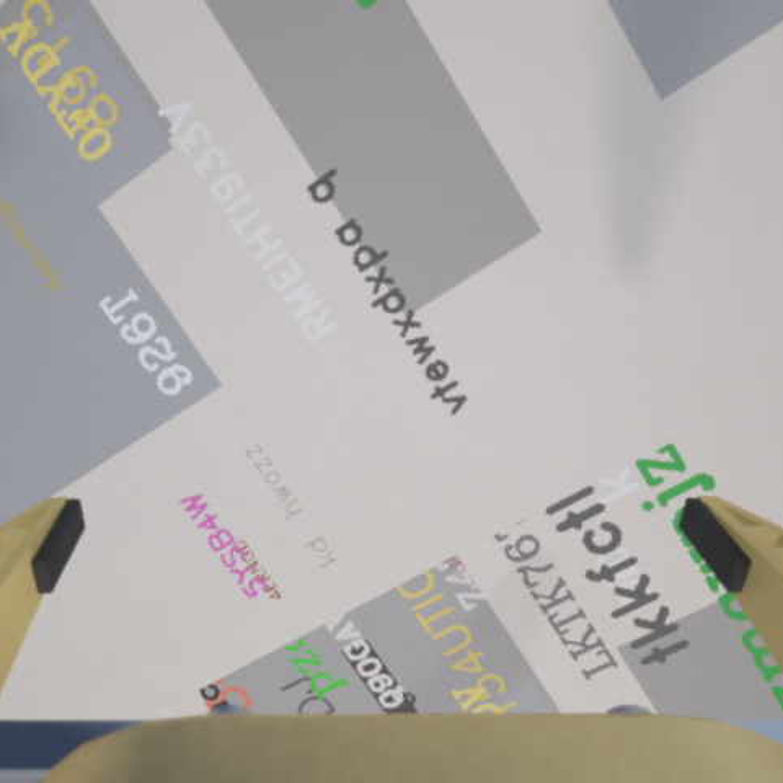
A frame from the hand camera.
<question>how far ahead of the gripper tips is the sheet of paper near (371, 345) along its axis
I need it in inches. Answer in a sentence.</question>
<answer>For the fingertips to be even with the sheet of paper near (371, 345), the arm must advance 1.2 in.</answer>
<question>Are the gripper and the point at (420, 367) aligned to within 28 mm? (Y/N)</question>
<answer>Y.</answer>
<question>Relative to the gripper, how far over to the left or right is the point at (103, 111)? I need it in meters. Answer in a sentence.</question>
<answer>Seen from the wrist camera, the point at (103, 111) is offset from the fingertips by 0.050 m left.</answer>
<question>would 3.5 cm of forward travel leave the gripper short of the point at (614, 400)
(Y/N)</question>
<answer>N.</answer>
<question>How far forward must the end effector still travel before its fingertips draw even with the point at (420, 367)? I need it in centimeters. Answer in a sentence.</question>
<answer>The point at (420, 367) lies ahead of the gripper tips, along the gripper axis, by 2.9 cm.</answer>
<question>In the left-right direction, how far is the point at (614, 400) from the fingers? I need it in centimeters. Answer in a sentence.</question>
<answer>The left/right gap between the gripper fingers and the point at (614, 400) measures 4.5 cm right.</answer>
